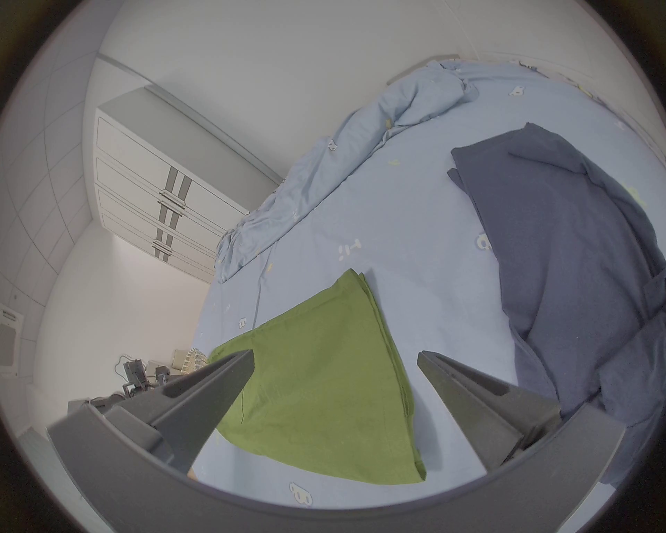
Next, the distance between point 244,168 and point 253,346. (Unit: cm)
146.9 centimetres
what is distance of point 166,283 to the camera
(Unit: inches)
88.2 inches
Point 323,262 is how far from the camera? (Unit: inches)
14.0 inches
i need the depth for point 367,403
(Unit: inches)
6.5 inches
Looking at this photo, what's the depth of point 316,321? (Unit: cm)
27.3 centimetres
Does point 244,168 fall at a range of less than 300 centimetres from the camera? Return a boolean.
true
